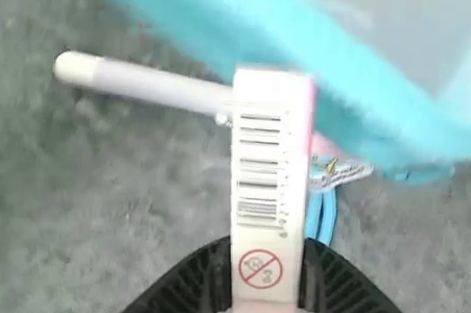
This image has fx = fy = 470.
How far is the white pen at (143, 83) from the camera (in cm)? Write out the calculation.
True size ≈ 1.3 cm
Opposite edges: (139, 100), (148, 68)
Apparent size = √((148 − 139)² + (100 − 68)²) = 33 px
Distance from the camera = focal length × true size ÷ apparent size = 470 × 1.3 ÷ 33 = 18.5 cm
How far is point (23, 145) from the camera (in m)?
0.20
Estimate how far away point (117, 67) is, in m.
0.18
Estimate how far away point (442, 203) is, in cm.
21.0
